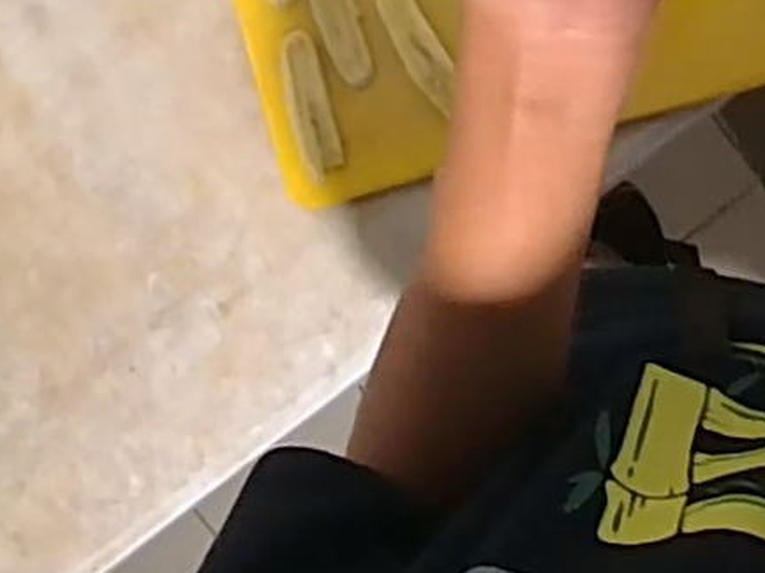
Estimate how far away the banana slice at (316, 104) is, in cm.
72.3
